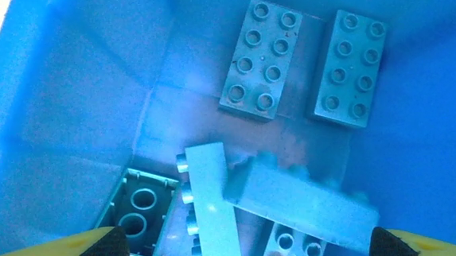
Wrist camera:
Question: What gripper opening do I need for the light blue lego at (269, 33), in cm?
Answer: 3.2 centimeters.

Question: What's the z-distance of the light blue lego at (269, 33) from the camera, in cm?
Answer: 17.4 centimeters.

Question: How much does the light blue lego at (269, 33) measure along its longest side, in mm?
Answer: 64 millimeters.

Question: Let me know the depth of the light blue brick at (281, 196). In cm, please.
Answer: 13.4 centimeters.

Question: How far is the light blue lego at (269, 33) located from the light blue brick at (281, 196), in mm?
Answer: 93 millimeters.

